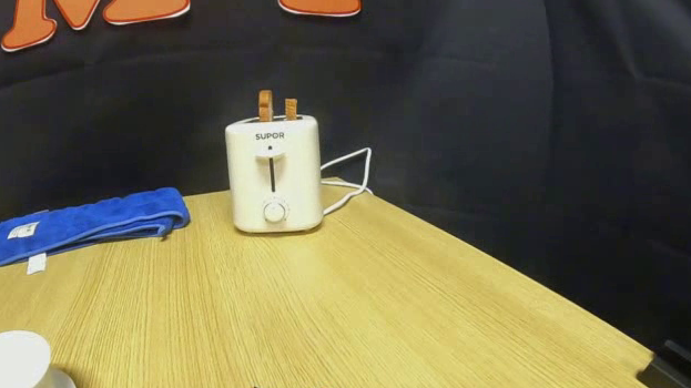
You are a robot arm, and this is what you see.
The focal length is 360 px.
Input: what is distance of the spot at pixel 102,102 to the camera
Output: 51.5 centimeters or so.
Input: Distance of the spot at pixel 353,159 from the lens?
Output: That's 79.9 centimeters.
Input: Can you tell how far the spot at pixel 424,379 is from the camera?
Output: About 20.6 centimeters from the camera.
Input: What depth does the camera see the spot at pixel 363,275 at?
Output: Roughly 36.7 centimeters from the viewpoint.
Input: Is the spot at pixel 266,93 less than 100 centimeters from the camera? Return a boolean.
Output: True
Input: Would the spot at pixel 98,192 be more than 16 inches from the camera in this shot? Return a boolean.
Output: True
